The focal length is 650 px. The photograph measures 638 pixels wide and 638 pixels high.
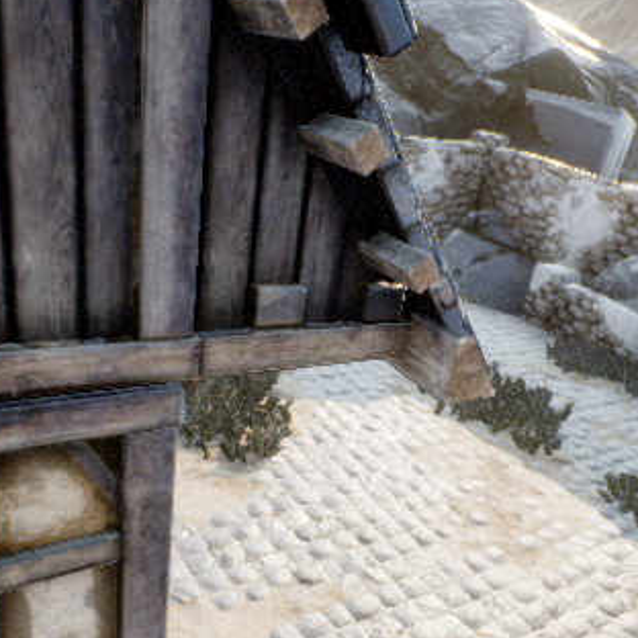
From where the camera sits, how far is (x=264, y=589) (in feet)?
17.2

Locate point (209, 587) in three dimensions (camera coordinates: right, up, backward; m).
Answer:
(-0.85, -2.17, -5.22)

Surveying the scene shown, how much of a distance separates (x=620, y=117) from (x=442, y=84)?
4.65 metres

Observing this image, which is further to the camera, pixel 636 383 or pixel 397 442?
pixel 636 383

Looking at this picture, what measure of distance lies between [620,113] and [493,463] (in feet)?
37.7

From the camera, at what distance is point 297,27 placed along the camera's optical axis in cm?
150

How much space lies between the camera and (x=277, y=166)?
1924 millimetres

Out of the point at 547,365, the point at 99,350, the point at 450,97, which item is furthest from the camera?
the point at 450,97

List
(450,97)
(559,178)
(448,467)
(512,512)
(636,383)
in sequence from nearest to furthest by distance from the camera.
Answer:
(512,512), (448,467), (636,383), (559,178), (450,97)

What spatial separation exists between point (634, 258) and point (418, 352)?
36.1 ft

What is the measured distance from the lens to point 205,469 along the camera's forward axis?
678 centimetres

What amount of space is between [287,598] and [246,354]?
12.5ft

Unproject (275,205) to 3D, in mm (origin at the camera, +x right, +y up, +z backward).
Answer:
(-111, 316, -1964)

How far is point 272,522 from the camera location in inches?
239

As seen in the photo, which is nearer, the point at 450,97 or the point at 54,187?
the point at 54,187

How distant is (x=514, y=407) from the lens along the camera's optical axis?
8530mm

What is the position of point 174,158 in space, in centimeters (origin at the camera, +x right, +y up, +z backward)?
(-34, 39, -174)

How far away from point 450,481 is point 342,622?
2515 mm

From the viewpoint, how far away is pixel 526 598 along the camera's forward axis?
540cm

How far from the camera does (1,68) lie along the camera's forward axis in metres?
1.55

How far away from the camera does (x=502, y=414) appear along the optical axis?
8.40 m

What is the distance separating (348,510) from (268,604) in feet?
4.88

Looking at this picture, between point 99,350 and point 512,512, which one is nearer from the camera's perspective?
point 99,350
